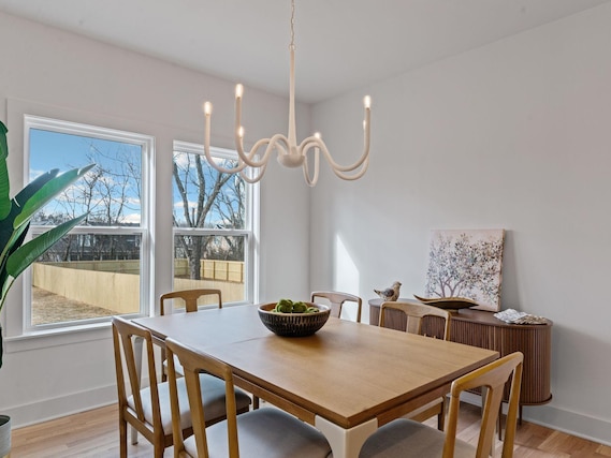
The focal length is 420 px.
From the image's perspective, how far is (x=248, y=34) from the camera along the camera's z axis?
10.3 ft

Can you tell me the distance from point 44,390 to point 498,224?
3.53 m

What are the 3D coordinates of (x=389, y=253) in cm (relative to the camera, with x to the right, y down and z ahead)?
(78, 23, 390)

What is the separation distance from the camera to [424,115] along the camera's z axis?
3.65 metres

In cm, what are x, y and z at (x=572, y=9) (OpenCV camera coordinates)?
(176, -145, 272)

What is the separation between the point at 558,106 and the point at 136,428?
3244 millimetres

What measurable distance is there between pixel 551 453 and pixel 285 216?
304 centimetres

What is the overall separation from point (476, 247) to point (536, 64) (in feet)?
4.54

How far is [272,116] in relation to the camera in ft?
14.5

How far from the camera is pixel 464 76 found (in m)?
3.38

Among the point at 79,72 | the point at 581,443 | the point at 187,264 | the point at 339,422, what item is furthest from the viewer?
the point at 187,264

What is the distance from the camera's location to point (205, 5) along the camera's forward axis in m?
2.75

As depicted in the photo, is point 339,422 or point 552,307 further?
point 552,307

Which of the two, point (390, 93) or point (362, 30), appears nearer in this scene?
point (362, 30)

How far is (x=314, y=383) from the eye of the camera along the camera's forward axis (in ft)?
4.92

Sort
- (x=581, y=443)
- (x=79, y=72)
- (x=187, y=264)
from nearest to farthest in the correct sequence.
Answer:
(x=581, y=443)
(x=79, y=72)
(x=187, y=264)

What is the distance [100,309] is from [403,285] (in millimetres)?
2551

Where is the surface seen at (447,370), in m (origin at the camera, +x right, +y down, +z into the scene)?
(0.56, 0.56, 1.65)

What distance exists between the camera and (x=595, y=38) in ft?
8.85

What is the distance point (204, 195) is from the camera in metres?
4.04

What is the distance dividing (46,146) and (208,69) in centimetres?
147

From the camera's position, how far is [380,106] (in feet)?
13.1

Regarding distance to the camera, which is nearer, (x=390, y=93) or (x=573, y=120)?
(x=573, y=120)
